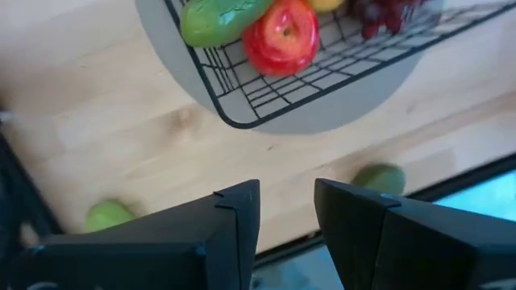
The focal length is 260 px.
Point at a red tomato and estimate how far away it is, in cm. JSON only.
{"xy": [280, 39], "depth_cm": 24.4}
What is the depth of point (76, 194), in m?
0.324
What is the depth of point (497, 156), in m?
0.423
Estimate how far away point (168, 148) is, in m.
0.328
